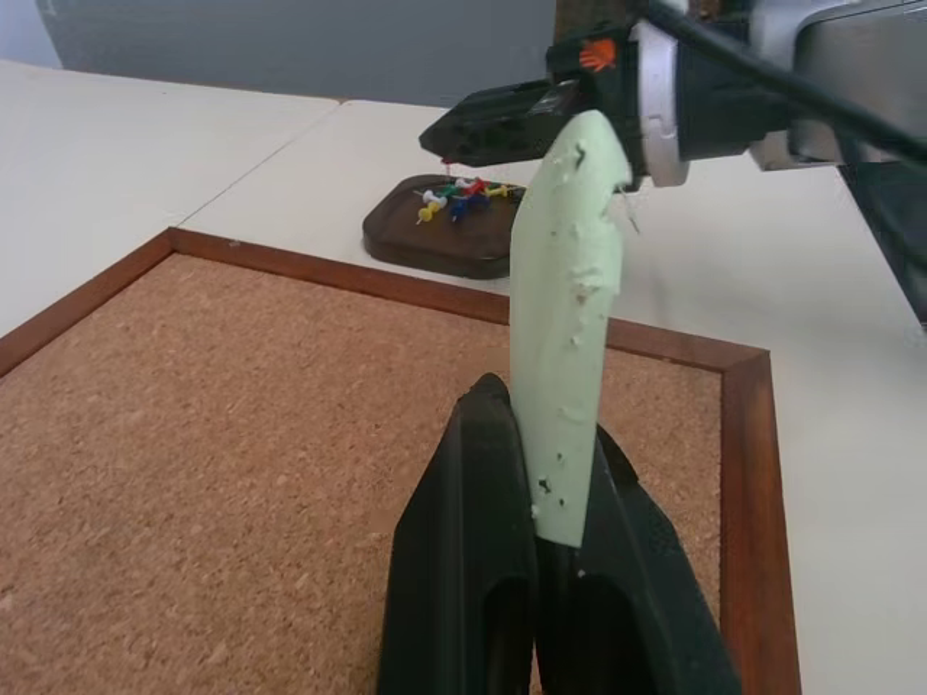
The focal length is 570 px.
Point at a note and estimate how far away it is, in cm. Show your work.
Pixel: (572, 332)
Edges: (541, 537), (579, 115)
Apparent size = sqrt((579 - 541)^2 + (537 - 115)^2) = 424 px
Actual size ≈ 5.1 cm
Depth = focal length * actual size / apparent size = 570 * 5.1 / 424 = 6.9 cm
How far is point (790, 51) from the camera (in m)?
0.182
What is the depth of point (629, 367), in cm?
22.3
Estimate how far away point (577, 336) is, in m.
0.065
